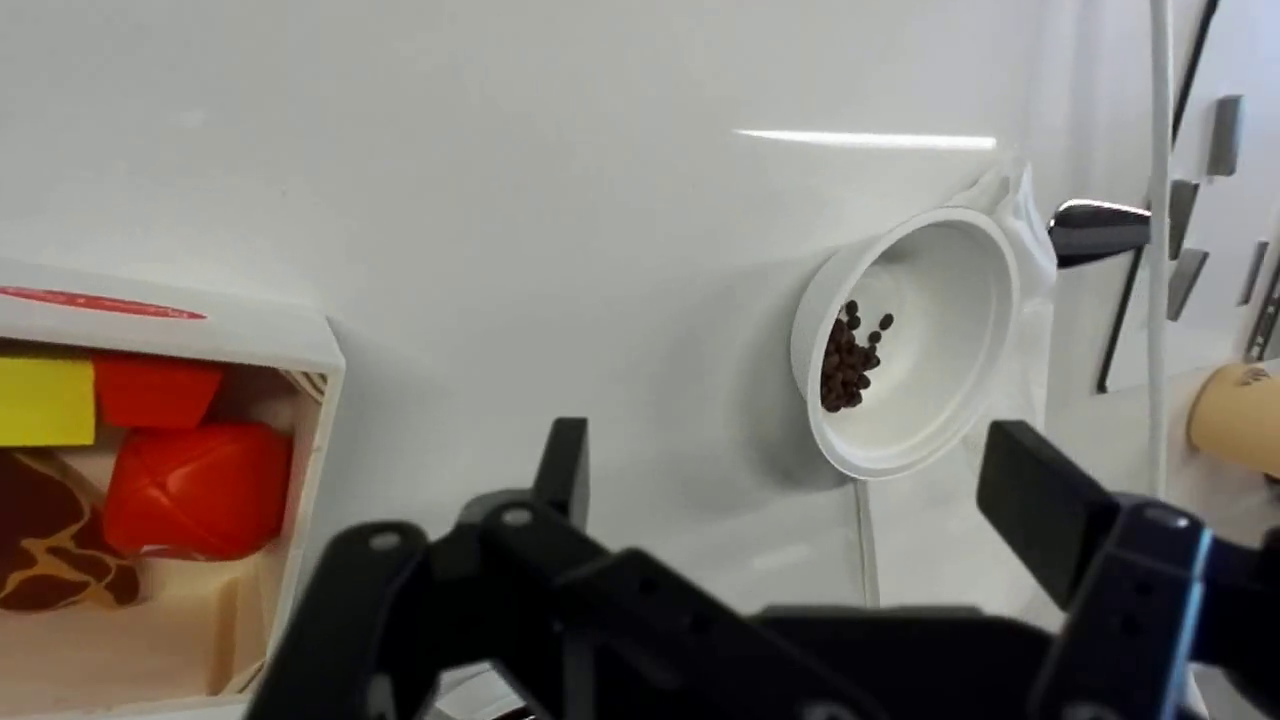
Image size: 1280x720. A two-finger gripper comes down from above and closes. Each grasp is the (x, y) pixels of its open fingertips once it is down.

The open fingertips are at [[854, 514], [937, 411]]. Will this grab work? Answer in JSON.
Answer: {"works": false, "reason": "slips"}

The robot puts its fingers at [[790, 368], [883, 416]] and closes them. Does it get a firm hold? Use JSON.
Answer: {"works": false, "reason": "too_narrow"}

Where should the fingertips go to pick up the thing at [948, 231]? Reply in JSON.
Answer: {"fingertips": [[807, 462], [872, 322]]}

